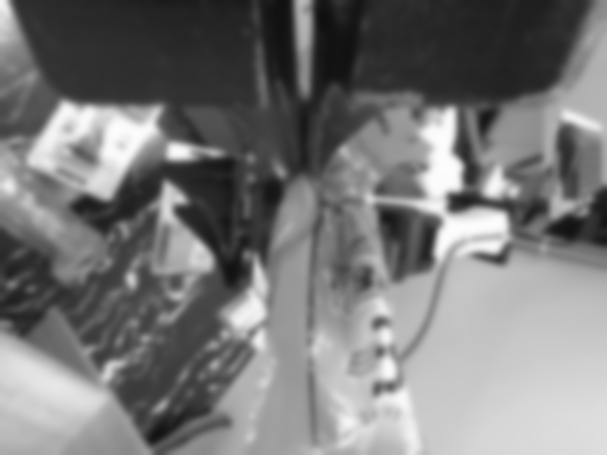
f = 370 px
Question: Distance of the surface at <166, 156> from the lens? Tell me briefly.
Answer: Depth: 53.6 centimeters.

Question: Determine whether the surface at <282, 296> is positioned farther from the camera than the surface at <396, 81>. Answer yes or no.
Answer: yes

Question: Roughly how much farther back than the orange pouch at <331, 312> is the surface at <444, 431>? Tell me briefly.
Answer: About 47.5 centimeters further away.

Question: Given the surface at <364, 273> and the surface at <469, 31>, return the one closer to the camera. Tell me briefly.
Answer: The surface at <469, 31> is closer to the camera.

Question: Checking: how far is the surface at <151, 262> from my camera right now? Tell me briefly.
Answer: It's 55.5 centimeters away.

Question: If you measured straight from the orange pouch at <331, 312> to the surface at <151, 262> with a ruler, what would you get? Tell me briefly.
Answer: About 50.3 centimeters.

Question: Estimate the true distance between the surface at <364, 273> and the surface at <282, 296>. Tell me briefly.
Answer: Around 2.6 centimeters.

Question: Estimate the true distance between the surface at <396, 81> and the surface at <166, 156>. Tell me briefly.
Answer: ~54.3 centimeters

